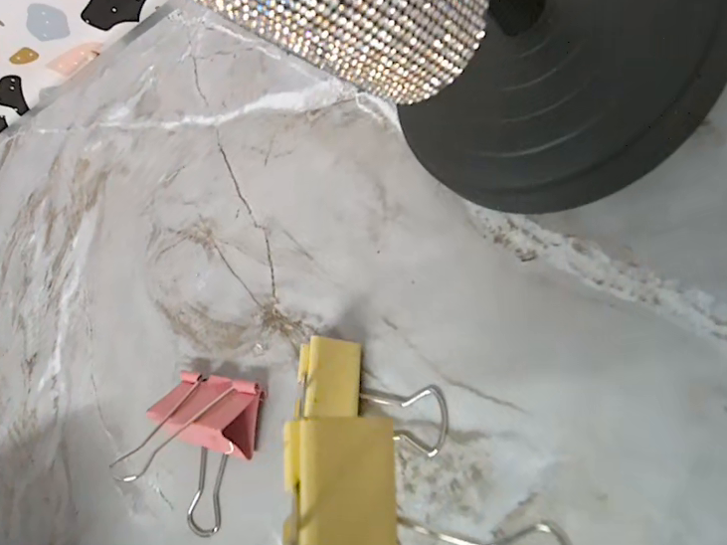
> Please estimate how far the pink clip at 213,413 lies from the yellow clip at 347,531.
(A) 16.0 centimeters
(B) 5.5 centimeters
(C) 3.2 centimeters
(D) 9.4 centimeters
A
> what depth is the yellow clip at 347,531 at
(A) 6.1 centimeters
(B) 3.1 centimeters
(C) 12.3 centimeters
C
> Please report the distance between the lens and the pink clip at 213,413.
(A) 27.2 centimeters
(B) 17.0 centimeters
A
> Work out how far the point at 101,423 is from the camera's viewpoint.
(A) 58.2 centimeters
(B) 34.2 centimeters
B
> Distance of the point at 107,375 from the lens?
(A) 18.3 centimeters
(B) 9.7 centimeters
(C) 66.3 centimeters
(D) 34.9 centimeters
D
